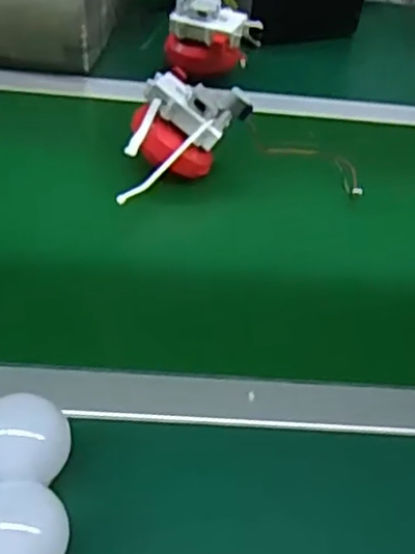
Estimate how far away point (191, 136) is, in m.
0.65
